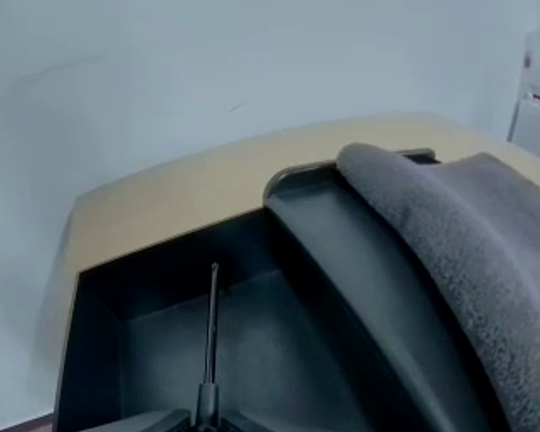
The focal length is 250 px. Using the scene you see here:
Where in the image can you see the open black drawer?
[150, 338]

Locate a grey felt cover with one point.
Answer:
[518, 338]

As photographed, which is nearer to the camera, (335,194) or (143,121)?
(335,194)

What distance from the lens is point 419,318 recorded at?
0.09 meters

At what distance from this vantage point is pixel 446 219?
106mm

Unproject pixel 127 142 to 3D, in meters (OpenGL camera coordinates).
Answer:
(-0.241, 0.140, -0.406)

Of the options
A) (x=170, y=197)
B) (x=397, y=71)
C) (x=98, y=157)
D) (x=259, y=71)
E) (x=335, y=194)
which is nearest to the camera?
(x=335, y=194)

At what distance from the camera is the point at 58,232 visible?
1.252 ft

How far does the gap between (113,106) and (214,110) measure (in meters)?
0.18

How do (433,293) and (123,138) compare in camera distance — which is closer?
(433,293)

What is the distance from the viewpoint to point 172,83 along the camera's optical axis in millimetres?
411

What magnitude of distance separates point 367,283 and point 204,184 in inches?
11.41

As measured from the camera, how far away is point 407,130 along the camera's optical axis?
534 millimetres

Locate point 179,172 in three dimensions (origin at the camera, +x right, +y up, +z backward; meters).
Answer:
(-0.146, 0.076, -0.408)

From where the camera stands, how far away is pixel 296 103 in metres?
0.56

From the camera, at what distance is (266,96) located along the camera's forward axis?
0.52 metres

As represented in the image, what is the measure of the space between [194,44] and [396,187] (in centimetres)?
43.2

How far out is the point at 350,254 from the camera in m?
0.12
